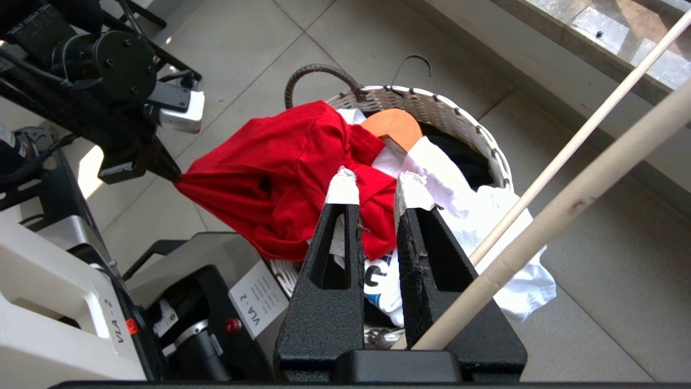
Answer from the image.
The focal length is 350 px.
Between pixel <183, 233> and pixel <649, 193>, which is at greater depth?
=> Pixel <183, 233>
What's the z-distance of pixel <243, 352> from the camera?
=> 59.7 centimetres
Distance of pixel <561, 291> from the lens?
=> 65.8 centimetres
For this image, is the camera closer to pixel <593, 19> or not, when compared with pixel <469, 42>? Write 1 for yes and 0 for no.
=> 1
What's the camera depth reading for pixel <448, 81>?
=> 83.5 centimetres
